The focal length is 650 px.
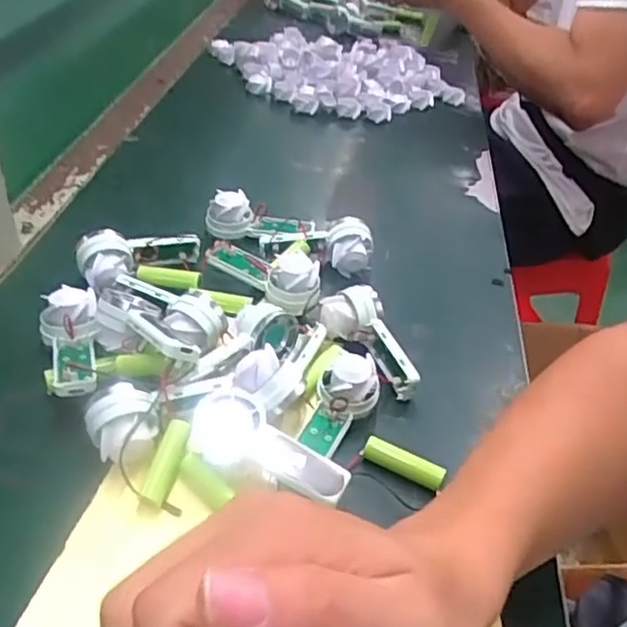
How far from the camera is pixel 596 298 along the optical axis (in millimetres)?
1125

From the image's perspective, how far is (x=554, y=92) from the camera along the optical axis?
2.566 ft

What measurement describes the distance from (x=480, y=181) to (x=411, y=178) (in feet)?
0.258

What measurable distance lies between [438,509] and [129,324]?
22.8 centimetres

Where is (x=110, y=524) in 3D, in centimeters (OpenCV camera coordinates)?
(-10.9, 11.3, 34.9)

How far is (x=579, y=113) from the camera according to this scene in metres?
0.772

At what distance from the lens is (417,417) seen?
433 millimetres

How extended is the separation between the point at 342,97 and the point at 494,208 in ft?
0.761

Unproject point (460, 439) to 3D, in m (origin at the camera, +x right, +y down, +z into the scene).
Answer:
(0.095, 0.081, 0.418)

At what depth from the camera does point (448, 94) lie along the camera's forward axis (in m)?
0.824

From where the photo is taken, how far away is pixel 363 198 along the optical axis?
0.624 metres

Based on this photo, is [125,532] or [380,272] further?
[380,272]

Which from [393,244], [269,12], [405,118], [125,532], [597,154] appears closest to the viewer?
[125,532]

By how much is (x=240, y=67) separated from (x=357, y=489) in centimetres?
60.4

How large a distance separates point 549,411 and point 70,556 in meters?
0.251

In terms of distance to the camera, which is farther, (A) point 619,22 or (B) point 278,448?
(A) point 619,22

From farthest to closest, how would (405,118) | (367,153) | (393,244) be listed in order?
(405,118) > (367,153) > (393,244)

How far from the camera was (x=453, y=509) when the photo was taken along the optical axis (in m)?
0.265

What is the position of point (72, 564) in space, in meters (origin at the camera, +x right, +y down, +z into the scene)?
(-0.123, 0.127, 0.330)

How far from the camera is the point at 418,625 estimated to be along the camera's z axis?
0.578 ft

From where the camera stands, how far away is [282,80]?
78.8 cm

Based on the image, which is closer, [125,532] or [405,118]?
[125,532]

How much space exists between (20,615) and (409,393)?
26.0cm
